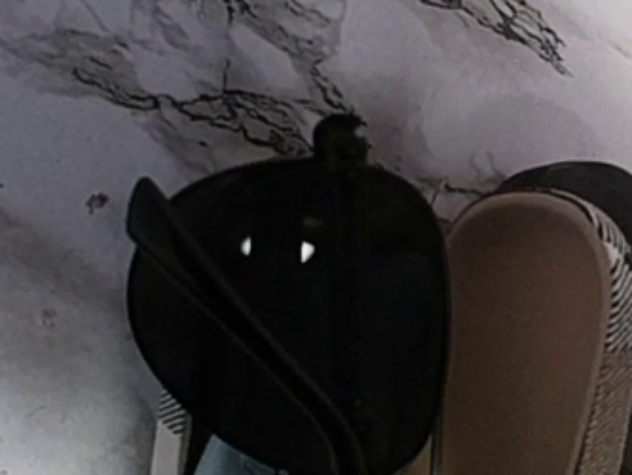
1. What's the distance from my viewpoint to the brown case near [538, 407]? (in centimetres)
11.6 centimetres
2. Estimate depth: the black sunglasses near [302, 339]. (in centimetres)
9.6 centimetres
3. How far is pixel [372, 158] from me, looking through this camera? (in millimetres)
162 millimetres
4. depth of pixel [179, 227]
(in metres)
0.095 metres
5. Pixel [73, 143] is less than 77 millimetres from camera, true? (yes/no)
no
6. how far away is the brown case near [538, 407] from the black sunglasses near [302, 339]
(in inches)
2.0 inches
